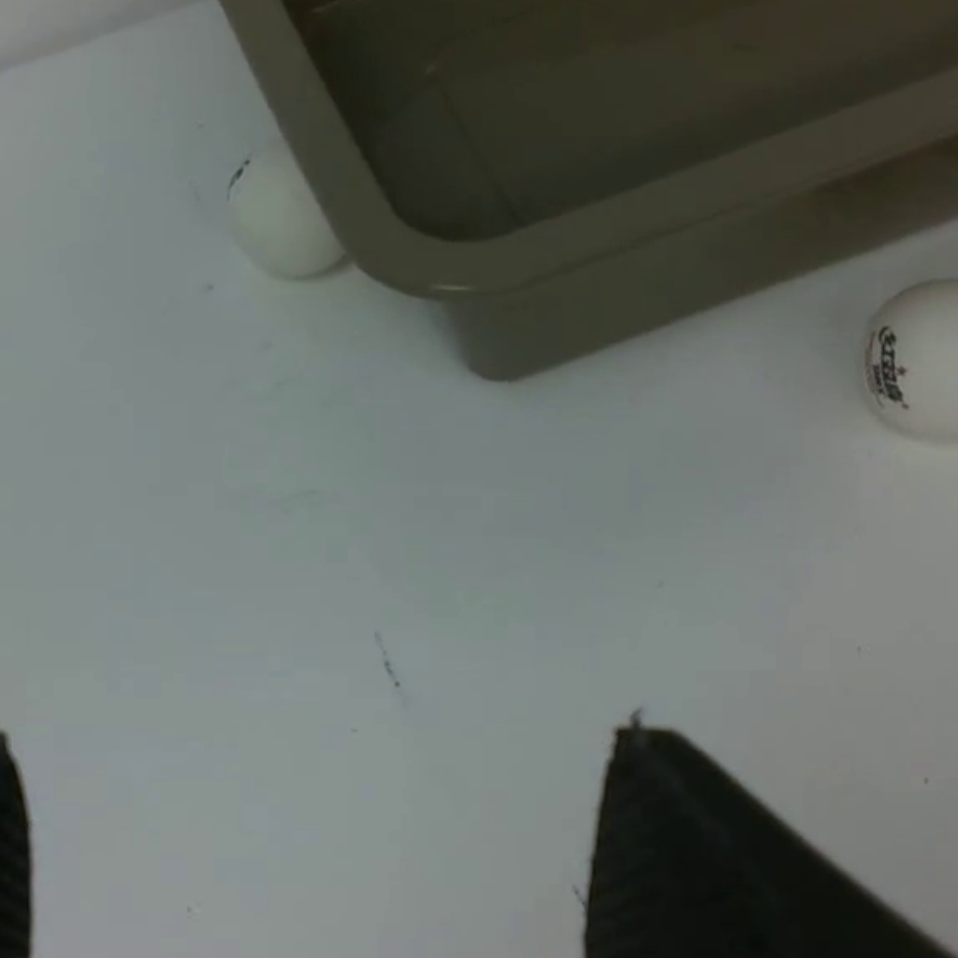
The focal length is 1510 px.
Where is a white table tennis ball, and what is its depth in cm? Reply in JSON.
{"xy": [947, 353], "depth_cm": 36.8}
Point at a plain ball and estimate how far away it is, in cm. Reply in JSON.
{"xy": [278, 223], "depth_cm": 43.3}
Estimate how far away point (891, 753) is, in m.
0.35
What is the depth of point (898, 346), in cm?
37.4
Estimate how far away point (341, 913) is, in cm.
35.2
